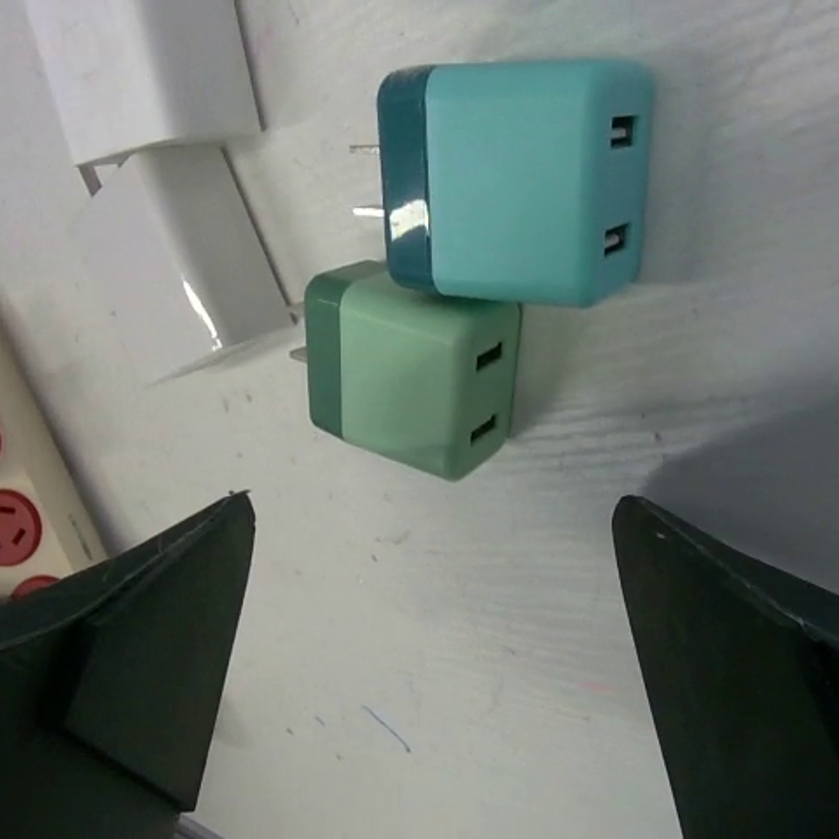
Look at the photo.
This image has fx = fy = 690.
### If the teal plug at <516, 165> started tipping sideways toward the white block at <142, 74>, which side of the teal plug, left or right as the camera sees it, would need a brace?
left

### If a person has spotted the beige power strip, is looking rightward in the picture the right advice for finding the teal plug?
yes

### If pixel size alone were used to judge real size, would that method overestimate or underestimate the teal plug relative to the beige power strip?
overestimate

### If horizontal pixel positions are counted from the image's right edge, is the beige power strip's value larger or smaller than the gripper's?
larger

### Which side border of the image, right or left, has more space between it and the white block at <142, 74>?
right

